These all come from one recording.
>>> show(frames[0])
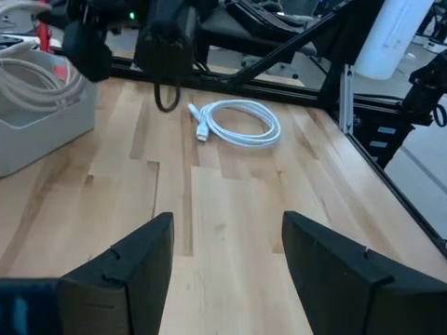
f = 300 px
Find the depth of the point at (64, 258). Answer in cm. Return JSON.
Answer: {"estimate_cm": 26.8}
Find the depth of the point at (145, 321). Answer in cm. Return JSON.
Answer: {"estimate_cm": 7.1}
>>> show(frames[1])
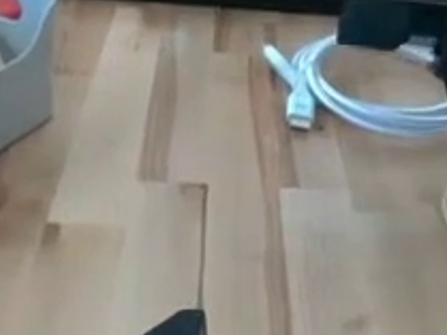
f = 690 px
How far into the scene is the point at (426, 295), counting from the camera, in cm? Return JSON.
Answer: {"estimate_cm": 35.4}
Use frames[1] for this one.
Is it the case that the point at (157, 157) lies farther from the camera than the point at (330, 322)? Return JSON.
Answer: {"estimate": true}
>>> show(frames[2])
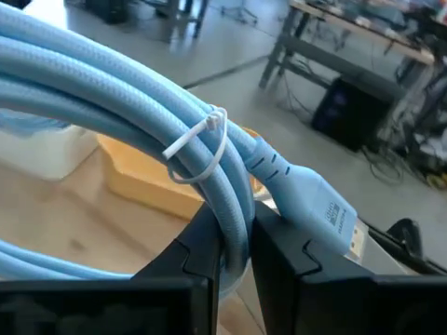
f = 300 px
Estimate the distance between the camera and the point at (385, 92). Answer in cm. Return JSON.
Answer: {"estimate_cm": 244.7}
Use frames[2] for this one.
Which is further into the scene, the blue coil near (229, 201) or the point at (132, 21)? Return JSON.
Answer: {"estimate": "point at (132, 21)"}
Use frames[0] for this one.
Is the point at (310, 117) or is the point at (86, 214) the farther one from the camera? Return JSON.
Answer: {"estimate": "point at (310, 117)"}
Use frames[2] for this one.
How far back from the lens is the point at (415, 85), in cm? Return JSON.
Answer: {"estimate_cm": 283.7}
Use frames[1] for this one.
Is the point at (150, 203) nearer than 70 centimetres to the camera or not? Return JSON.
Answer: {"estimate": true}
